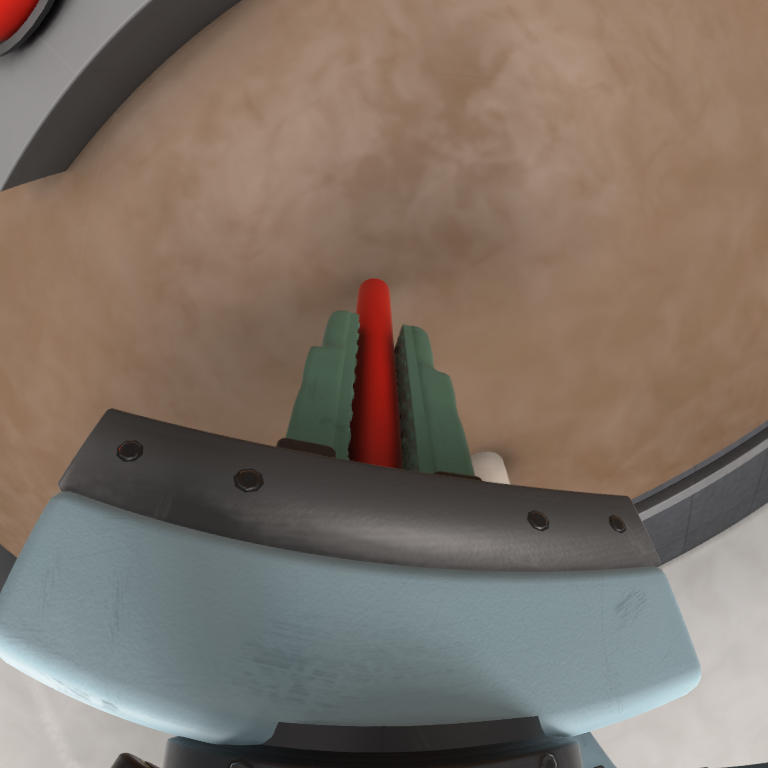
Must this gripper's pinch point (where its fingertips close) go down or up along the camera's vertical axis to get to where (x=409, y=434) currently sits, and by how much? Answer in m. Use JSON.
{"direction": "down", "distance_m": 0.029}

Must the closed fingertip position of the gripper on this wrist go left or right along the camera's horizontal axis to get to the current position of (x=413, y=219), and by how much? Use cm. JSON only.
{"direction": "right", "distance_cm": 1.9}

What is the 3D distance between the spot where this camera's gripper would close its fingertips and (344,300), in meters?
0.084

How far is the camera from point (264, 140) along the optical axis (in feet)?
0.565

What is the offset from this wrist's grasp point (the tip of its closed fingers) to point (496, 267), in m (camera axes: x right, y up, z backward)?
(0.068, 0.050, -0.063)

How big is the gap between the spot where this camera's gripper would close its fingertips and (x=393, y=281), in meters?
0.081

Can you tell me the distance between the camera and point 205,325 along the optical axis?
234 millimetres

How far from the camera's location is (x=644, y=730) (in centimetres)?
140.6

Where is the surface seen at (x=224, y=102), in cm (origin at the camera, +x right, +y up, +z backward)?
(-8.2, 14.5, -15.8)

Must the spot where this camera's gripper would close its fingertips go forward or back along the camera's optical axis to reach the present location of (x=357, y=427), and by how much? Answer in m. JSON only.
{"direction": "back", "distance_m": 0.049}

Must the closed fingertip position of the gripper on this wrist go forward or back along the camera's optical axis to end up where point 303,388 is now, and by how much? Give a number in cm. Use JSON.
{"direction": "back", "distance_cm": 5.1}

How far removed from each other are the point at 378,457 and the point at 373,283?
4.58 inches

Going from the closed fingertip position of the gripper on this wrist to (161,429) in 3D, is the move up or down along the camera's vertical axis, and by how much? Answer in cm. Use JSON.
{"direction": "down", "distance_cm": 2.4}

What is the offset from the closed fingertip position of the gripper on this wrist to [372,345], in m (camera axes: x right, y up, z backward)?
(0.000, -0.003, 0.014)

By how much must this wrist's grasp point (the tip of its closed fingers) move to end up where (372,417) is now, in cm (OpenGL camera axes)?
(0.0, -2.5, 4.6)

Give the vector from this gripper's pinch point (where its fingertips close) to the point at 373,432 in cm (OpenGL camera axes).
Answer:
(0.1, -2.9, 5.1)

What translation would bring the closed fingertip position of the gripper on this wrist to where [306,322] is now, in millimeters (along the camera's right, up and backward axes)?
(-43, 20, -83)

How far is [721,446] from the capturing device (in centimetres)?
31.1
